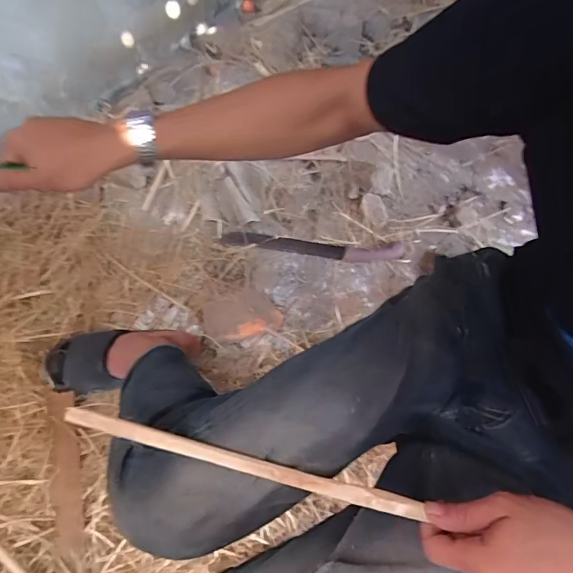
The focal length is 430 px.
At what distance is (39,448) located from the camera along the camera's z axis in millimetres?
793

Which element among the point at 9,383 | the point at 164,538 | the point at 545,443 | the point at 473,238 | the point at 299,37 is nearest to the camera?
the point at 164,538

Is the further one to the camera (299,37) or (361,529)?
(299,37)

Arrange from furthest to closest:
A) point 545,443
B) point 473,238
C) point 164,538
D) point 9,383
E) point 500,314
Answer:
point 473,238 → point 9,383 → point 500,314 → point 545,443 → point 164,538

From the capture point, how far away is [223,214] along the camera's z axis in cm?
99.7

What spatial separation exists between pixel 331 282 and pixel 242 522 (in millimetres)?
614

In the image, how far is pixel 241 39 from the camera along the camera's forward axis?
3.883ft

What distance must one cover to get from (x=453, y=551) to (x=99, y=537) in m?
0.648

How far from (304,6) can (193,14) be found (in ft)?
1.042

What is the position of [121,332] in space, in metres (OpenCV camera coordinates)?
(-0.329, 0.092, 0.865)

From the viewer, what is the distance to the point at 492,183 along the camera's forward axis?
3.257 ft

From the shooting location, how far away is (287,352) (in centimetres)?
85.9

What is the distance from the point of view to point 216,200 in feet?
3.309

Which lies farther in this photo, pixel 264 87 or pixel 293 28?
pixel 293 28

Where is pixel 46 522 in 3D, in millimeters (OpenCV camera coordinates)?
(-417, 411, 758)

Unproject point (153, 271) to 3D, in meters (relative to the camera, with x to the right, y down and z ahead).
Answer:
(-0.287, -0.032, 0.932)

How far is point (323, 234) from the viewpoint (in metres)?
0.955

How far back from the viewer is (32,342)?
2.778 ft

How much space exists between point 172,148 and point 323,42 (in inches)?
34.24

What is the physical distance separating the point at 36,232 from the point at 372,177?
0.779m

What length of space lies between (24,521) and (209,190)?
74.0 centimetres

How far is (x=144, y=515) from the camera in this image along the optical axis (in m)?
0.354

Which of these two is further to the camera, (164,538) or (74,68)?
(74,68)
